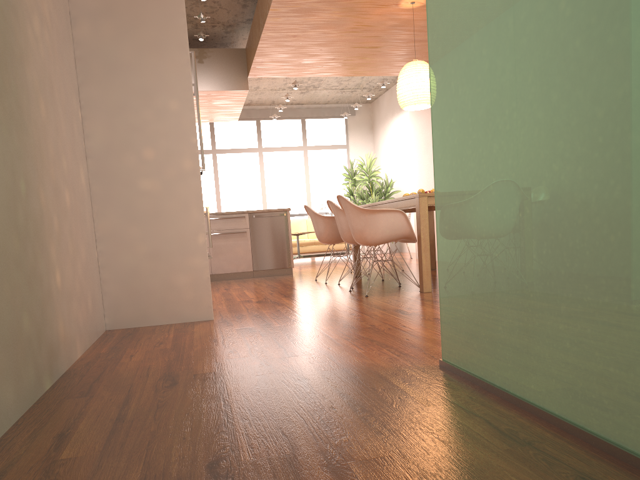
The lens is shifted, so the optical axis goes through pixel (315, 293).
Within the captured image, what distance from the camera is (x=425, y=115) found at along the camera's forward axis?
27.0 ft

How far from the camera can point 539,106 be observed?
57.1 inches

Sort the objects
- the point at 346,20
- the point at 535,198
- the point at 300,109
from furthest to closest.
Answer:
the point at 300,109
the point at 346,20
the point at 535,198

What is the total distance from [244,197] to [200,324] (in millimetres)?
8945

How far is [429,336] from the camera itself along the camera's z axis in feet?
9.15

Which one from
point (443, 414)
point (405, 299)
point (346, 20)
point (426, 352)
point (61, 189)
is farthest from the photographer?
point (346, 20)

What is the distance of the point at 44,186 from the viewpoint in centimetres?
251

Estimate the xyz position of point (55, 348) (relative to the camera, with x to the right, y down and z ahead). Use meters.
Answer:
(-1.15, 0.24, 2.43)

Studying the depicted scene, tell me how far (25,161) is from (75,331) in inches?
37.6

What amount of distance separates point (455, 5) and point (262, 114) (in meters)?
10.9

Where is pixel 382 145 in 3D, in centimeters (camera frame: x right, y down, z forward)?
(148, -329, 1223)

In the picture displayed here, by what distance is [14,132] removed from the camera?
7.03ft

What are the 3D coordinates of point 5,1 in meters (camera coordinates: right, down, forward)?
(-1.23, -1.16, 2.19)

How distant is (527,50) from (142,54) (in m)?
2.88

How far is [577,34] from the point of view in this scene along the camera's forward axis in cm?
129

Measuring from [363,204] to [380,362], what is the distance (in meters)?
10.5

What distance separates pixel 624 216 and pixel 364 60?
6898 mm

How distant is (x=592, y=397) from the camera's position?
1353 mm

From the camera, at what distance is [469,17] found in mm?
1753

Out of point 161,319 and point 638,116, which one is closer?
point 638,116

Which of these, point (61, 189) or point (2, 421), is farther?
point (61, 189)

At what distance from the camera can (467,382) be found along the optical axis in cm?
196

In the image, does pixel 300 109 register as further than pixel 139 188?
Yes
